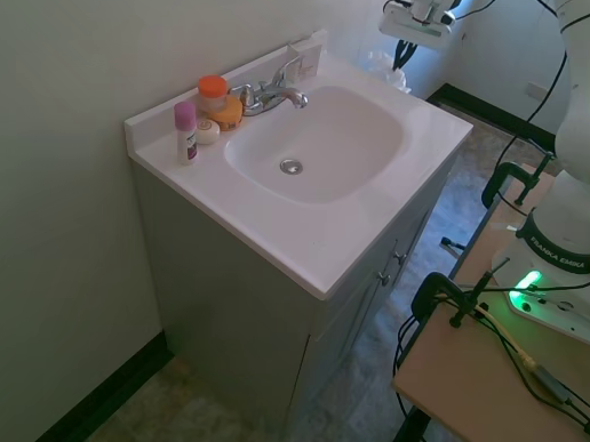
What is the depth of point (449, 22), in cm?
117.8
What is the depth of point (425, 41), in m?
1.229
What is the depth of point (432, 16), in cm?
116.3
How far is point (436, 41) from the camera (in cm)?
122.7
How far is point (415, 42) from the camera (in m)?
1.235
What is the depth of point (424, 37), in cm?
122.1
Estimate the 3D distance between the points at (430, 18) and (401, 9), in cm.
7.9
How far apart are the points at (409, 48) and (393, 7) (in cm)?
12.8
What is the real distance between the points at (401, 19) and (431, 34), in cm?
9.3
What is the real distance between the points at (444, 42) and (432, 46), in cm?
3.1
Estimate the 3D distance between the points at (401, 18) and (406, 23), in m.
0.018
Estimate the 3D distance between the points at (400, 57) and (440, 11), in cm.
16.5
